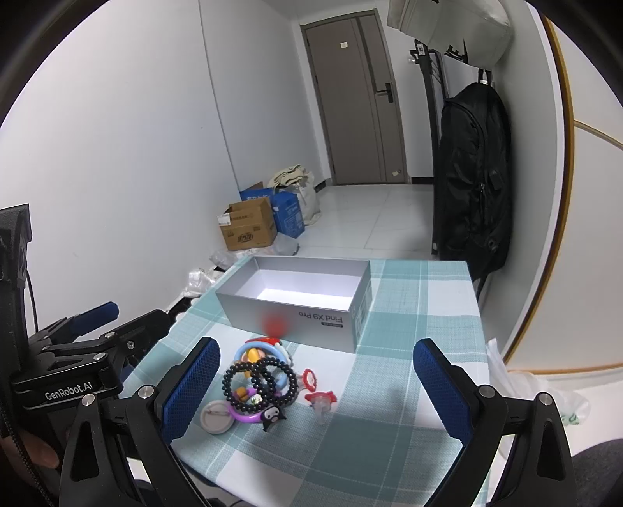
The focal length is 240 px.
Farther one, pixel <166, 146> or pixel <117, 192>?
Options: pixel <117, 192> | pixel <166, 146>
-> pixel <166, 146>
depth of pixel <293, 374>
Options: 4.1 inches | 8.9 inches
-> 8.9 inches
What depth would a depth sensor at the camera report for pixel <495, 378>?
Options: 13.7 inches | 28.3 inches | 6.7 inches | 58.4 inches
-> 13.7 inches
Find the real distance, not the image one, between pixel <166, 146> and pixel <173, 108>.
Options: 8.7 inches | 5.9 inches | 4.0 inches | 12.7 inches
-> 8.7 inches
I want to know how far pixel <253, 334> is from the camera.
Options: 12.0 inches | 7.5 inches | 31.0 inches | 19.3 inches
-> 12.0 inches
